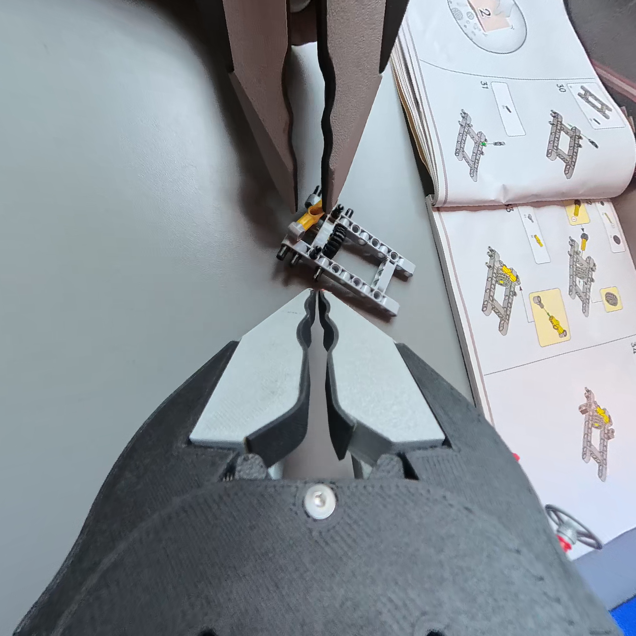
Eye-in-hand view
[request] Not the pixel distance, the real one: how far is the spot at pixel (510, 47) from the spot at pixel (110, 21)?
A) 19.8cm
B) 31.8cm
[reply] B
[request] How far is the spot at pixel (456, 365) away from the spot at pixel (430, 115)?
A) 40.6cm
B) 18.5cm
[reply] B
[request] depth of the spot at pixel (285, 246)
A) 28.0cm
B) 15.7cm
[reply] B
[request] Depth-wise, how much farther is the spot at pixel (430, 115) than the spot at pixel (424, 442)?
A) 9.5cm
B) 6.7cm
C) 18.9cm
D) 13.4cm
[reply] D
